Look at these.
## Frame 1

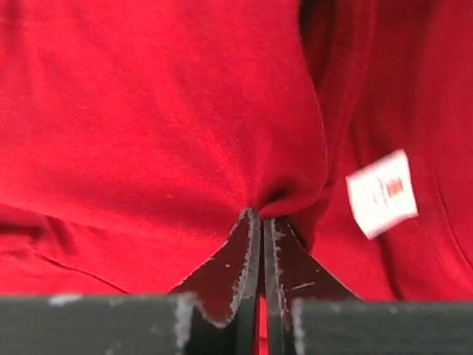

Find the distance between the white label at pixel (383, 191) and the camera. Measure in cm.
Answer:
19
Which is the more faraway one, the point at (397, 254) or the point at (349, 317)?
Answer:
point at (397, 254)
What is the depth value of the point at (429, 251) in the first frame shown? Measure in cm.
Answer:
19
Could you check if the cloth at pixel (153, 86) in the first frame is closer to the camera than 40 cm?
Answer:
Yep.
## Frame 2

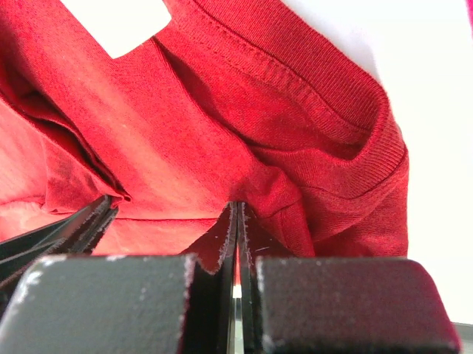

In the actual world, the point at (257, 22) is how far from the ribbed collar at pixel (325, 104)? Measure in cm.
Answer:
3
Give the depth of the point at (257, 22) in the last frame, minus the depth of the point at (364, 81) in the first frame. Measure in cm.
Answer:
-9
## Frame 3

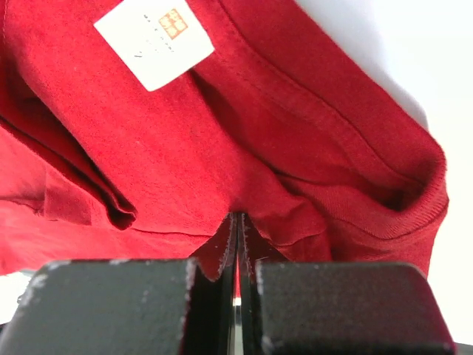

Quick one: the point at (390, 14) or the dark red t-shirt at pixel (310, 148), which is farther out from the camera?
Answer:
dark red t-shirt at pixel (310, 148)
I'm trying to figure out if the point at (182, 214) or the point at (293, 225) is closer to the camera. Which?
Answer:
point at (293, 225)
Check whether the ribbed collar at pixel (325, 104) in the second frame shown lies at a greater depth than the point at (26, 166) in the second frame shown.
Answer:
Nope.
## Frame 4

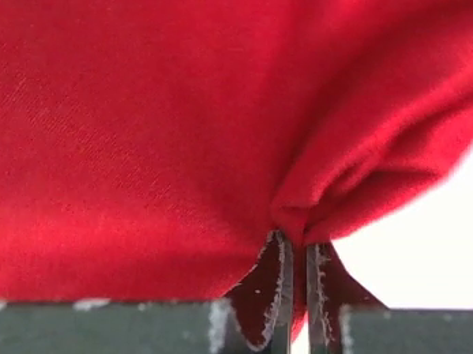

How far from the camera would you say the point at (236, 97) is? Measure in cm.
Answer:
16
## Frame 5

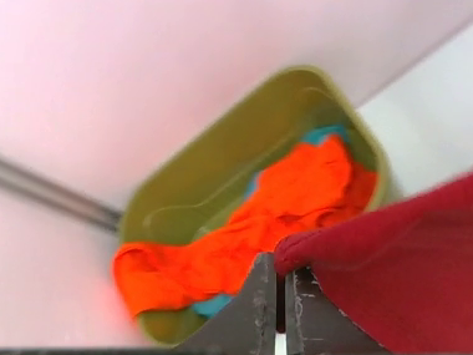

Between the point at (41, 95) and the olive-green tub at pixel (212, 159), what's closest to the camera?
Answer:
point at (41, 95)
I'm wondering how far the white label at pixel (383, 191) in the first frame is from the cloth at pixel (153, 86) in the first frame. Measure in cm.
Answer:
10
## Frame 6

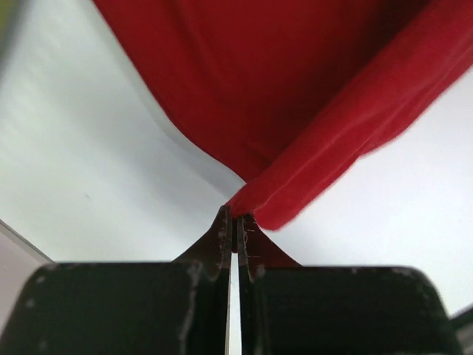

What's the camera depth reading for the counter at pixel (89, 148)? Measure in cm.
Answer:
27
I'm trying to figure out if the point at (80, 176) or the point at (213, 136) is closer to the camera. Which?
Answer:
point at (213, 136)
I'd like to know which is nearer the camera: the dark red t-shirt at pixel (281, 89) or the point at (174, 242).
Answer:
dark red t-shirt at pixel (281, 89)
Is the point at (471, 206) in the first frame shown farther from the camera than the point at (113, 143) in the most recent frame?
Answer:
Nope.
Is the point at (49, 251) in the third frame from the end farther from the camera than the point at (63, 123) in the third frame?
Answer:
Yep.
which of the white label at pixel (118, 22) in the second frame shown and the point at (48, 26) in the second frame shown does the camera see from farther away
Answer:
point at (48, 26) in the second frame shown
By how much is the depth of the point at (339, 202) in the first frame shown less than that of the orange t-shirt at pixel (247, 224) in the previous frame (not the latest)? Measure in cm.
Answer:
53
